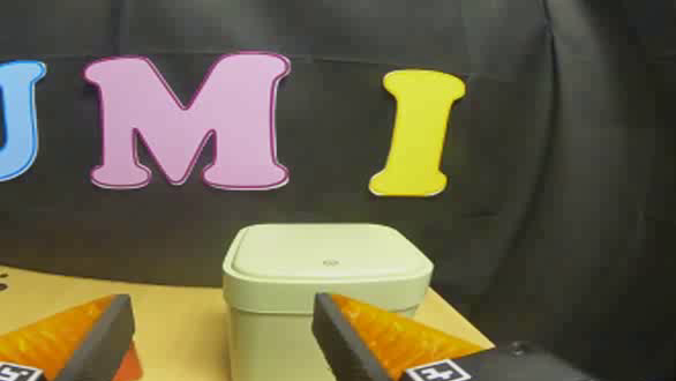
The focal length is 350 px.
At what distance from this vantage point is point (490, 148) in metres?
0.711

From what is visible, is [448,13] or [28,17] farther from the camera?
[448,13]

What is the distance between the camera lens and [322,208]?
669 millimetres

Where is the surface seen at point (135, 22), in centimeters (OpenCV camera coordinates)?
(-30.9, -32.4, 44.1)

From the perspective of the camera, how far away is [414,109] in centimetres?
63.8

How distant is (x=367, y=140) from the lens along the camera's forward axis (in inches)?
25.16

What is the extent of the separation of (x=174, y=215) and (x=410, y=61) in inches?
21.92

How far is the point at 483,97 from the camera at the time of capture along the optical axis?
0.666m

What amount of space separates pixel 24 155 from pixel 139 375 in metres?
0.524

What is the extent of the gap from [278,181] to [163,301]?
40.6 cm

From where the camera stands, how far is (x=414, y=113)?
0.641m

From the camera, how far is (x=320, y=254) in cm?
37.3

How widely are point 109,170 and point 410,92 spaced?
0.586 metres

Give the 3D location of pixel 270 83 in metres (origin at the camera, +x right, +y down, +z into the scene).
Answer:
(-0.105, -0.203, 0.556)

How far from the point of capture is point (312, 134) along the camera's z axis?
2.000 feet

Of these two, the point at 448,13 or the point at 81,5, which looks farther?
the point at 448,13

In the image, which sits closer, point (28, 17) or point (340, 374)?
point (340, 374)

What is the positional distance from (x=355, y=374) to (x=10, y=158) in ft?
2.452

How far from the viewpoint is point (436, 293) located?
810 millimetres

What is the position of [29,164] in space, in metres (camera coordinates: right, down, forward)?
(-0.585, -0.057, 0.477)

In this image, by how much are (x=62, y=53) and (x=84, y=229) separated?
1.342ft
